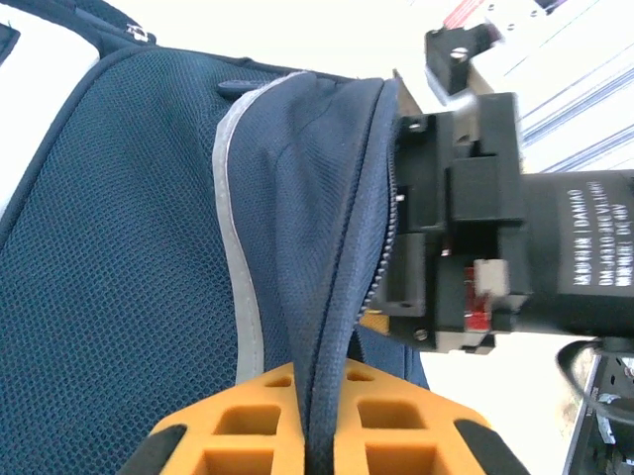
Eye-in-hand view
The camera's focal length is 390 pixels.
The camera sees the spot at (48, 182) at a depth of 6.2 inches.
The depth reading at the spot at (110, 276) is 5.6 inches.
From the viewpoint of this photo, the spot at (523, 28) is 22.2 inches away.
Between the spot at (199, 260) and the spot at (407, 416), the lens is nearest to the spot at (407, 416).
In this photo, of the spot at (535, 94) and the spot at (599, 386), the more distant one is the spot at (535, 94).
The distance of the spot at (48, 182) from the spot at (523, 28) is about 25.5 inches.
